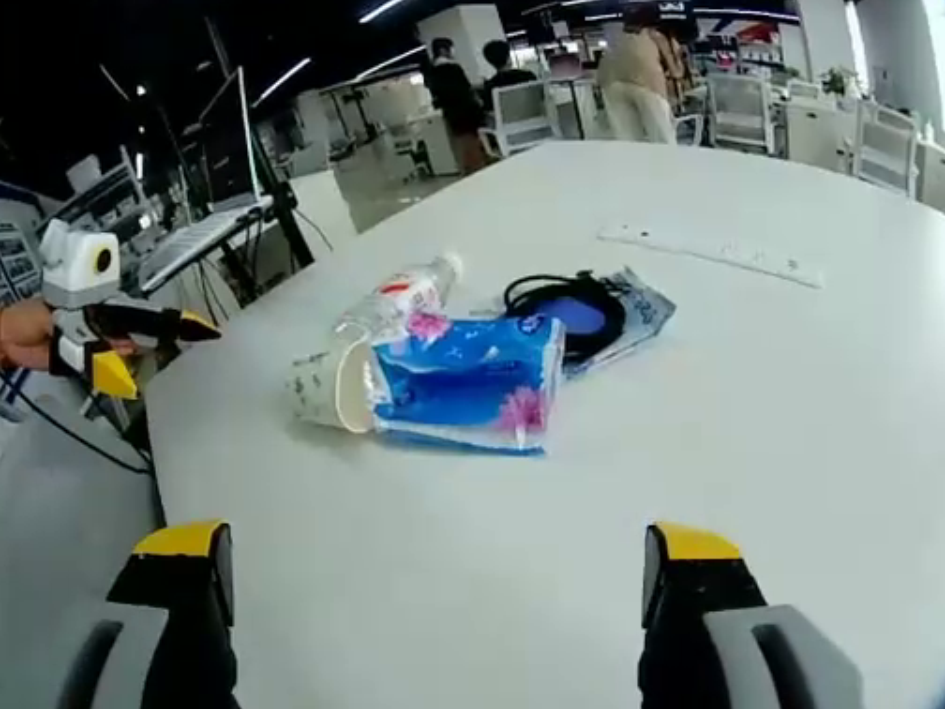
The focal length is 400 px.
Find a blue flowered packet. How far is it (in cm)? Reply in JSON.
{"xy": [465, 383], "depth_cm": 27.1}
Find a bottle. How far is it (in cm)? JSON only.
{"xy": [419, 287], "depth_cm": 37.8}
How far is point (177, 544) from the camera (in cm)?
7.5
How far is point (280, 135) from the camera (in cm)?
444.4
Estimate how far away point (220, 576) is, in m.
0.073
